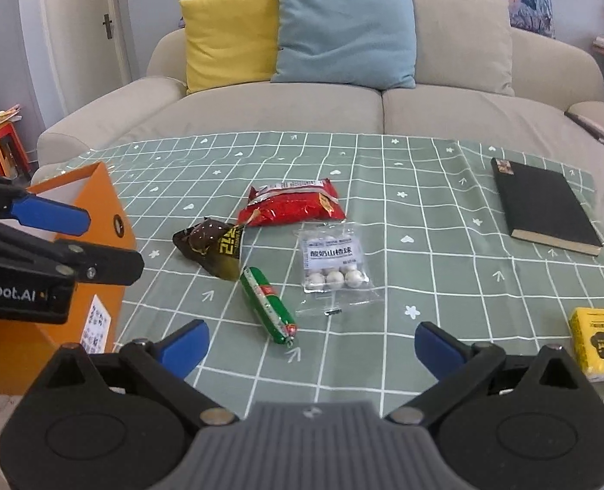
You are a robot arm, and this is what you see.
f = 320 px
<question>For my depth test, please say which of the black notebook at (543, 206) and the orange box at (104, 204) is the farther object.</question>
<answer>Probably the black notebook.</answer>
<question>For my depth test, please say which of pixel (549, 209) and the sofa at (361, 103) is the farther object.</question>
<answer>Probably the sofa at (361, 103).</answer>
<question>For my depth test, please say which of the red packet at (291, 206) and the green sausage stick at (267, 303) is the farther object.</question>
<answer>Probably the red packet.</answer>
<question>For my depth test, please say which of pixel (476, 376) and the green checked tablecloth at (404, 198) is the farther object.</question>
<answer>Probably the green checked tablecloth at (404, 198).</answer>
<question>For my depth test, please say which of pixel (297, 380) and pixel (424, 479) is the farther object.</question>
<answer>Probably pixel (297, 380).</answer>
